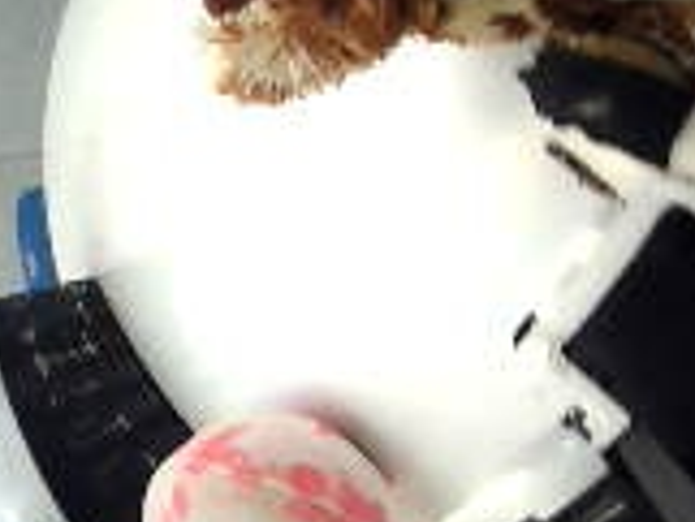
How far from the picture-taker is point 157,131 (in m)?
0.165

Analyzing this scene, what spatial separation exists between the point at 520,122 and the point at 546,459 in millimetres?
102

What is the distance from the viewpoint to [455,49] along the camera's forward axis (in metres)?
0.068

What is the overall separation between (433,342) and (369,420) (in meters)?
0.050

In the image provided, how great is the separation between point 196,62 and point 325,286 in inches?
4.66

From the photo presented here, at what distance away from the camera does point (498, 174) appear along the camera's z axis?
0.071 metres

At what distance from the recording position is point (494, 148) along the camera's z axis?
0.228 feet

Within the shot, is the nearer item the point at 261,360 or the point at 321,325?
the point at 321,325

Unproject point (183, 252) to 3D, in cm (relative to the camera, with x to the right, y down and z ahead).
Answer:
(-8.8, -0.4, 17.2)

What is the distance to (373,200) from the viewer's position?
0.308 ft

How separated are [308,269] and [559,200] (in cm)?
8.3

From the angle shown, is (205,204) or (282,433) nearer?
(282,433)

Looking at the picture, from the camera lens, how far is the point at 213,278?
0.159 meters

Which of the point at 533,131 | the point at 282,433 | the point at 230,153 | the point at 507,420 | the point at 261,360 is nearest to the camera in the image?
the point at 533,131

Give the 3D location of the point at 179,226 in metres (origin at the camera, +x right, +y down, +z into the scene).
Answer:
(-0.089, -0.017, 0.169)

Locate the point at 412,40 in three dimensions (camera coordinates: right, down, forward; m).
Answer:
(0.014, -0.058, 0.074)

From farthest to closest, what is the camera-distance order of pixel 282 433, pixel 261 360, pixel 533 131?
1. pixel 261 360
2. pixel 282 433
3. pixel 533 131

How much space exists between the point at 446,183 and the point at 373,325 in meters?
0.052

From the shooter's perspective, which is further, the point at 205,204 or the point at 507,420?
the point at 205,204

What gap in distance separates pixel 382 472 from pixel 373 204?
0.113m

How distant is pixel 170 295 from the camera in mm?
198

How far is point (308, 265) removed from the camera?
116 millimetres

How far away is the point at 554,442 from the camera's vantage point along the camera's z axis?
0.078m
